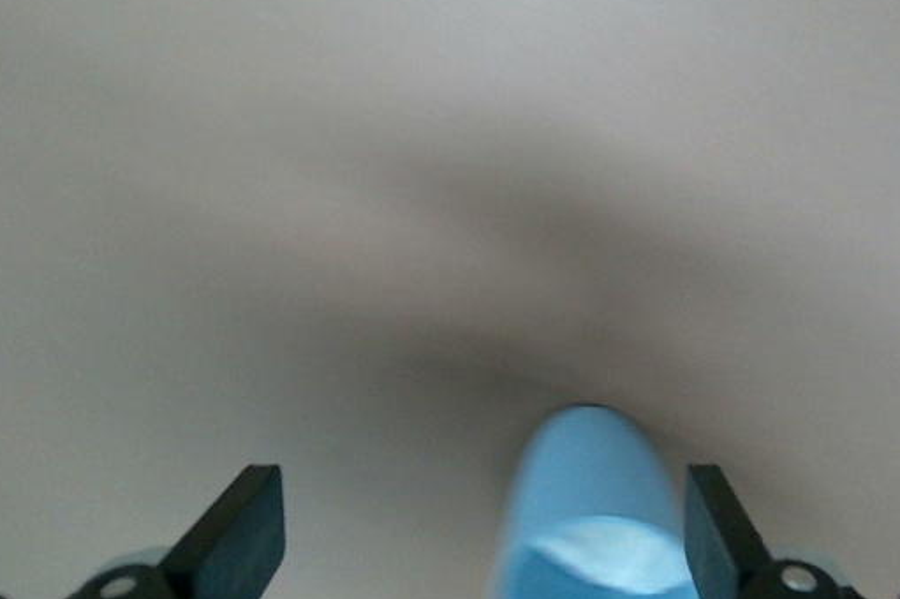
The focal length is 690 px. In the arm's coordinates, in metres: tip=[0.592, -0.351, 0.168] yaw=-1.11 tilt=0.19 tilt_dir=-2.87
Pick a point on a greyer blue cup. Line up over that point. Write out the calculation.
Greyer blue cup: pixel (615, 543)
Going straight down, the gripper lands at: (519, 251)
Offset right in the picture ~ 0.044 m
Offset up in the picture ~ -0.112 m
Picture right, in the arm's axes = (cos(yaw), sin(yaw)) = (cos(-1.11), sin(-1.11)) = (0.445, -0.896)
Picture up, in the arm's axes = (-sin(yaw), cos(yaw)) = (0.896, 0.445)
Move = offset right * picture right + offset up * picture up = 0.044 * (0.445, -0.896) + (-0.112) * (0.896, 0.445) = (-0.081, -0.089) m
New position = tip + move = (0.592, -0.351) + (-0.081, -0.089) = (0.511, -0.440) m
Distance to move = sqrt((-0.081)**2 + (-0.089)**2) = 0.120 m
Lined up to begin with (within 0.02 m)? 0.120 >= 0.02, so no
